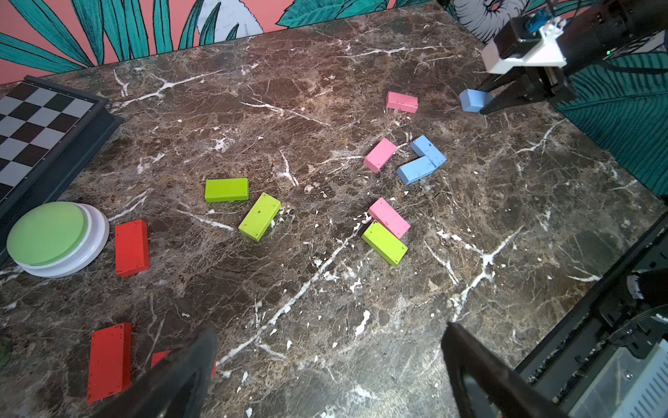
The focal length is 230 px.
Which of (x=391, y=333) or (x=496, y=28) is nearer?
(x=391, y=333)

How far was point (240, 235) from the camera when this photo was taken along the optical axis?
326 mm

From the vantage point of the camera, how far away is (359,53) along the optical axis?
539 mm

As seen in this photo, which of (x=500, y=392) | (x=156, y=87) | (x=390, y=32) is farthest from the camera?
(x=390, y=32)

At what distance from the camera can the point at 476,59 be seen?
1.941 feet

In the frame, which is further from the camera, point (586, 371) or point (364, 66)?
point (364, 66)

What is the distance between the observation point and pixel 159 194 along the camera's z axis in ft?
1.103

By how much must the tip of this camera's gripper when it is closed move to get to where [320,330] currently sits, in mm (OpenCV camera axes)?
(-9, 98, 194)

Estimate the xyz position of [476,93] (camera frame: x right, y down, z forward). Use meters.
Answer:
(0.236, -0.163, 0.371)

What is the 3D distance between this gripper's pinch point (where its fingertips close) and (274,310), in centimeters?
22.1

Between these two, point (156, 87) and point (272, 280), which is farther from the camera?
point (156, 87)

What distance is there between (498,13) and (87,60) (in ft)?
3.141

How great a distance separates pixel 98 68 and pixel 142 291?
1.332 feet

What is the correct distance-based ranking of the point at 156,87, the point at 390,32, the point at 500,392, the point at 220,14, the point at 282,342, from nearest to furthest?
the point at 500,392 → the point at 282,342 → the point at 156,87 → the point at 220,14 → the point at 390,32

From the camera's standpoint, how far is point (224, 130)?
39.8cm

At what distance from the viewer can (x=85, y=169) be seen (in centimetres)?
33.9

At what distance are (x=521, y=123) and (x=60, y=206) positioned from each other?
793 millimetres

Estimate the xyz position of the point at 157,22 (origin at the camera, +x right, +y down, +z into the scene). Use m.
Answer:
(-0.325, -0.322, 0.445)

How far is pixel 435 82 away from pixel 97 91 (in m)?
0.658

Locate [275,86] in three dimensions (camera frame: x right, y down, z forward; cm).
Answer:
(-10.3, -21.2, 45.8)

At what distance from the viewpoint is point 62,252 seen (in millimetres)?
261

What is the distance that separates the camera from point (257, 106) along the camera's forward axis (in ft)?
1.412

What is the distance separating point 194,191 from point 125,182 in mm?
98

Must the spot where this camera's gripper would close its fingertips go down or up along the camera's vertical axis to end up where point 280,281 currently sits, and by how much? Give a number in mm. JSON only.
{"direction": "down", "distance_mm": 47}

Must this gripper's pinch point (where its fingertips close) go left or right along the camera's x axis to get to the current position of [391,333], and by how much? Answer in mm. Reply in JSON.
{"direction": "right", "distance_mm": 80}

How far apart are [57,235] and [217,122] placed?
0.245 metres

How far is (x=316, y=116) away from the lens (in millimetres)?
439
